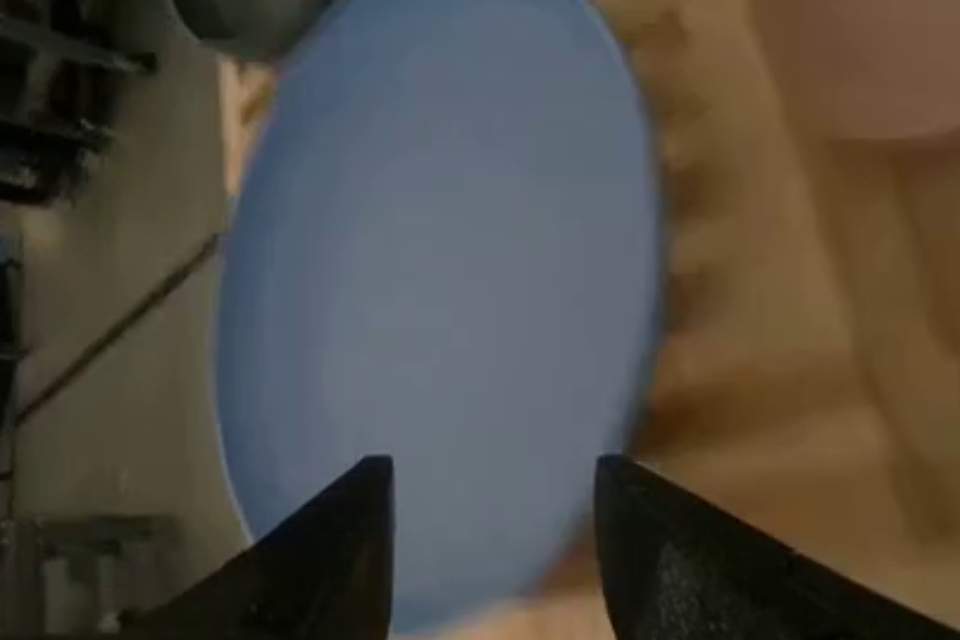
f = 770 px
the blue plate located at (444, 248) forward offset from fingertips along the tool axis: 14.0 centimetres
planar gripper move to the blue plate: Left 0.9 centimetres, up 0.8 centimetres
